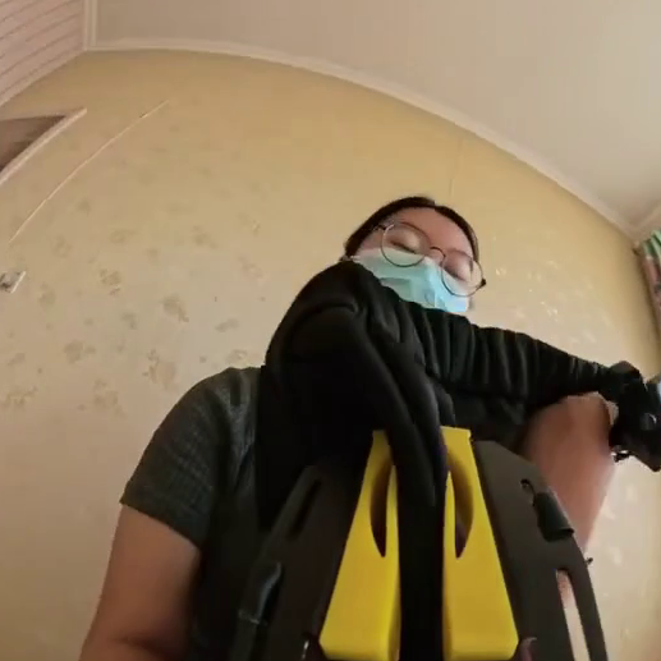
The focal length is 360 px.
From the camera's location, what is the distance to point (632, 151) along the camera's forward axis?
1588 mm

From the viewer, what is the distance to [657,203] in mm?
1717

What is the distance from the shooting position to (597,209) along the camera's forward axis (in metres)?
1.928

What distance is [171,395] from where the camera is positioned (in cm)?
83.3

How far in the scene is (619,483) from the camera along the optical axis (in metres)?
0.918
